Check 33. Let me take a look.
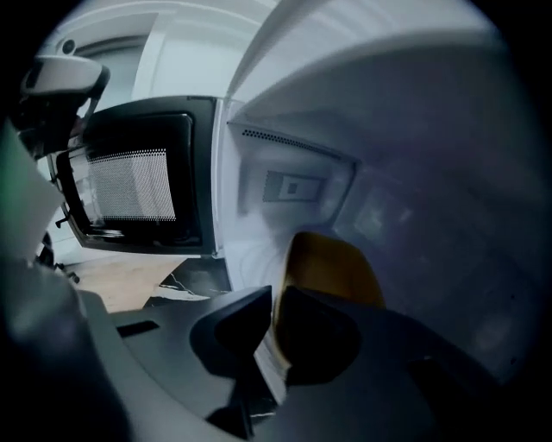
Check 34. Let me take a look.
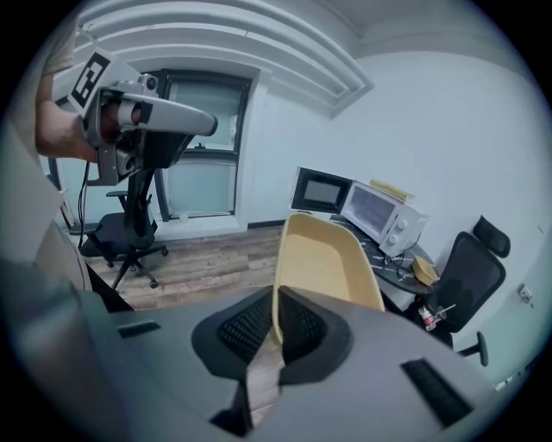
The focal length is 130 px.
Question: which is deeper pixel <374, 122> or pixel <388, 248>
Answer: Pixel <374, 122>.

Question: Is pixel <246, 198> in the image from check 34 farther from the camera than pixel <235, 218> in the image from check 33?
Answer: Yes.

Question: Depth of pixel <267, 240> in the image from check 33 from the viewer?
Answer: Around 234mm.

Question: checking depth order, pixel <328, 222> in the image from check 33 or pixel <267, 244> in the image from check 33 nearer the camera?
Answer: Pixel <267, 244> in the image from check 33.

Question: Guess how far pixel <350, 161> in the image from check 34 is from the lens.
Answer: Around 1254mm.

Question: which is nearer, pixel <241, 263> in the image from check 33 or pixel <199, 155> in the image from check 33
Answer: Pixel <199, 155> in the image from check 33.

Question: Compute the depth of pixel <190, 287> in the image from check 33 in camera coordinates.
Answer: Around 177mm.

